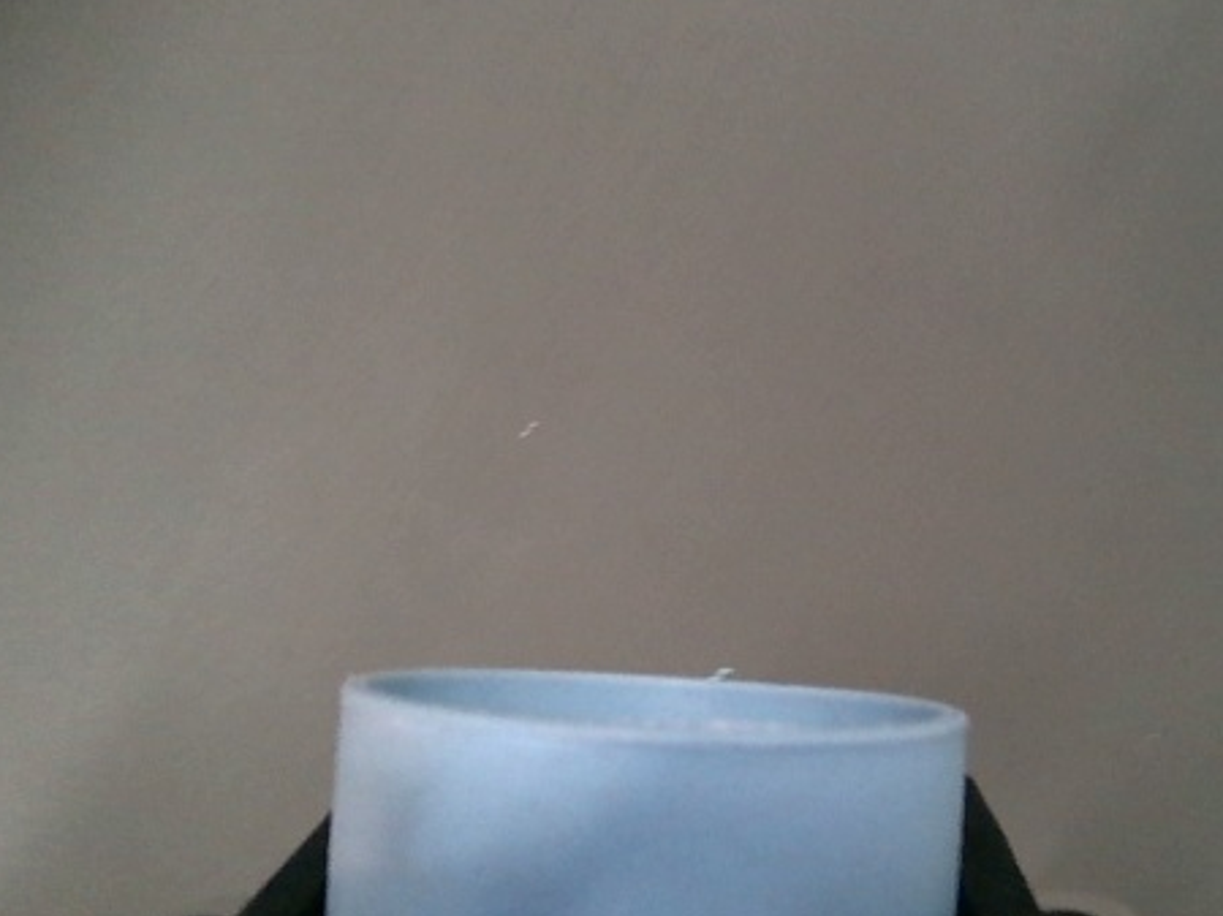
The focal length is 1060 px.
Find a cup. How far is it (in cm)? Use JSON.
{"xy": [623, 890], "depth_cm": 9.6}
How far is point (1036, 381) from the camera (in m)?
0.494
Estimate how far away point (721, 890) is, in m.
0.097
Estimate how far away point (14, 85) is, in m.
0.468
